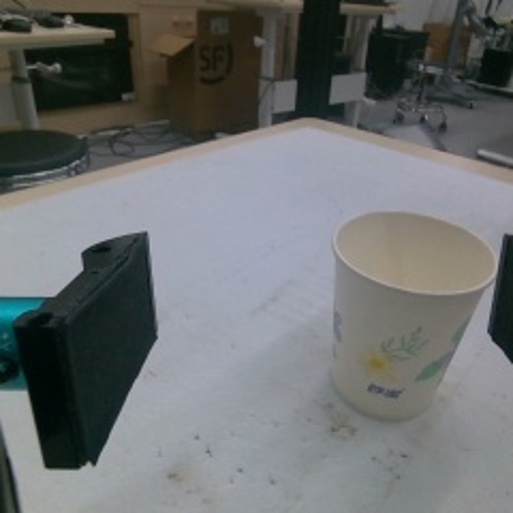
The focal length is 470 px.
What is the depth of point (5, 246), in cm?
33.2
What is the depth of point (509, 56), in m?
4.536
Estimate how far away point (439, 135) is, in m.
3.091
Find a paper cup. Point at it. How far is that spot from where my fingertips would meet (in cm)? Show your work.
Where the fingertips would meet: pixel (321, 286), depth: about 11.4 cm
Paper cup: pixel (409, 311), depth: about 17.7 cm
Forward = object depth - fingertip depth = 17.7 - 11.4 = 6.3 cm
Right of the fingertips: about 3.9 cm
Down from the fingertips: about 1.4 cm
Straight-line distance = sqrt(forward^2 + right^2 + down^2) = sqrt(6.3^2 + 3.9^2 + 1.4^2) = 7.5 cm
